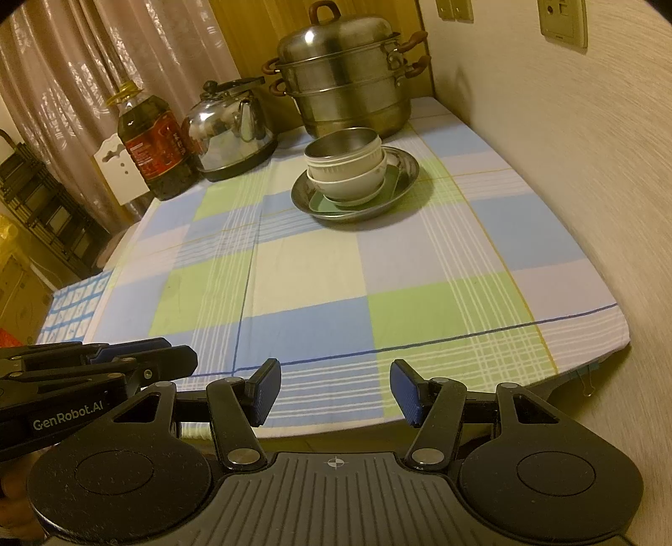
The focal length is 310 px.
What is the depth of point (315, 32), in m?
0.45
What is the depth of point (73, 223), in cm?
177.7
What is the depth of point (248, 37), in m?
0.59
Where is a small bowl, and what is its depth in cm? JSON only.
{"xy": [360, 186], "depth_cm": 43.5}
